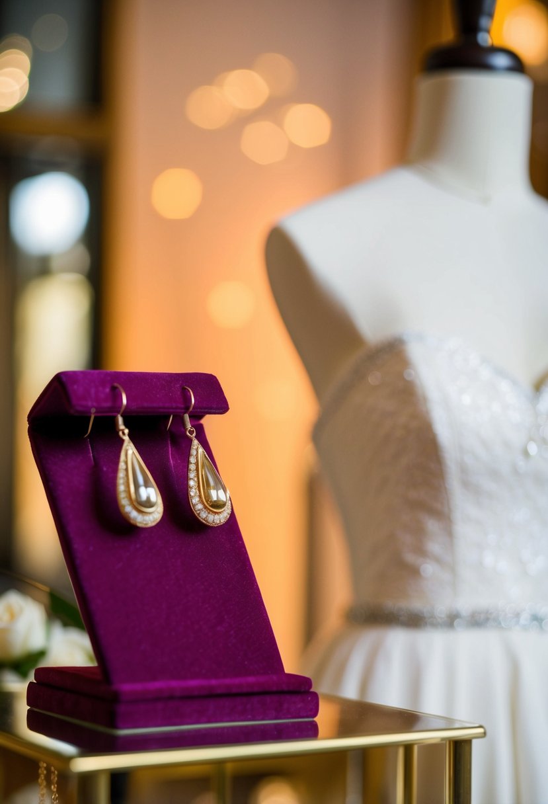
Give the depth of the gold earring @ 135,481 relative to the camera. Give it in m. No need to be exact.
0.51
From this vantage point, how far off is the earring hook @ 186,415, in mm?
540
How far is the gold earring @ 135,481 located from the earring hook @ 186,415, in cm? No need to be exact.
4
